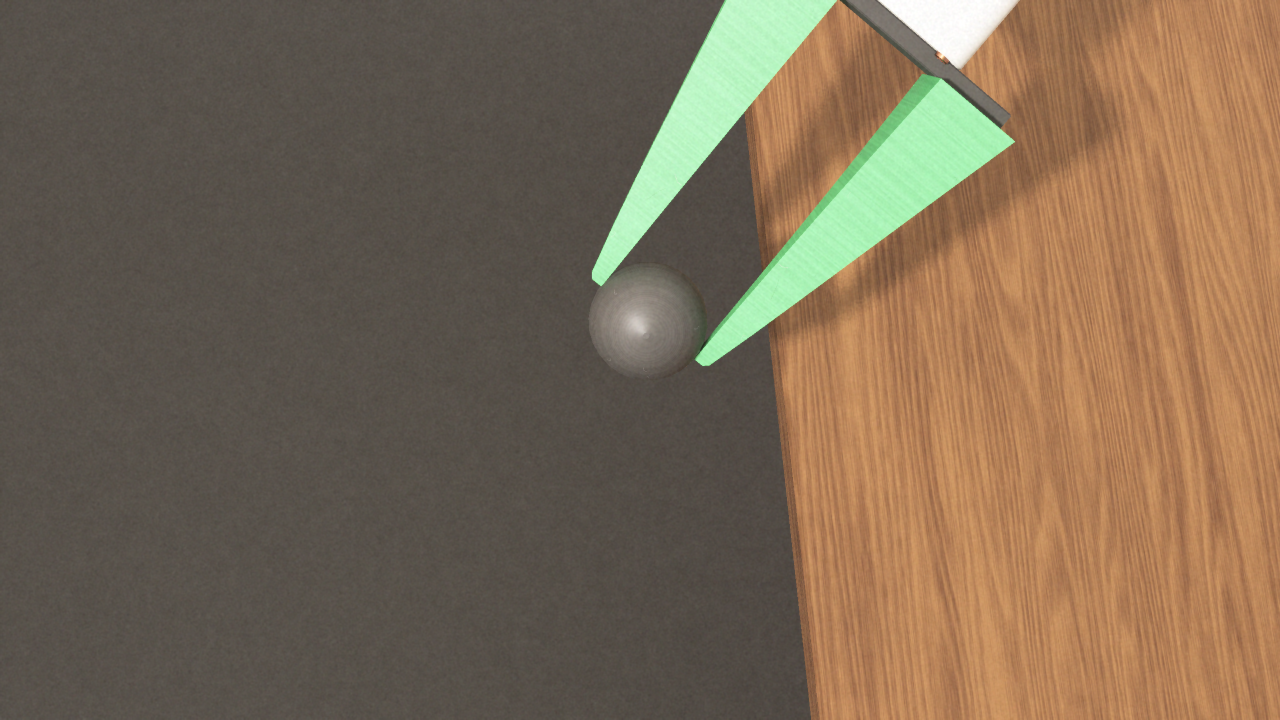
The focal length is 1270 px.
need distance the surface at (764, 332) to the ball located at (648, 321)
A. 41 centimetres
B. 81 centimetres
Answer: B
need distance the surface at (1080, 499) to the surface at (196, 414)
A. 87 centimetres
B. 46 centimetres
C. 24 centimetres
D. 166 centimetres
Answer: A
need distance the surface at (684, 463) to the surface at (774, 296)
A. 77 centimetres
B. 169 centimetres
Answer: A
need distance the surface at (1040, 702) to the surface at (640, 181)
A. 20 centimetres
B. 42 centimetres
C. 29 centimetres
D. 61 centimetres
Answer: C
